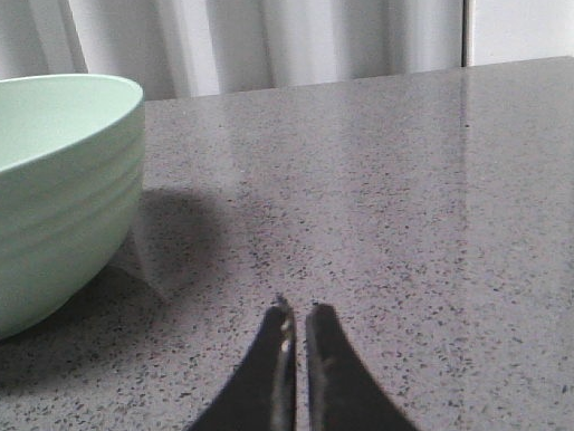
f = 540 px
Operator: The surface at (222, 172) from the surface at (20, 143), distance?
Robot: 14.2cm
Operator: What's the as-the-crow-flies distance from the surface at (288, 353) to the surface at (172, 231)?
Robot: 26.6cm
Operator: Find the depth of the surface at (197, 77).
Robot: 67.3cm
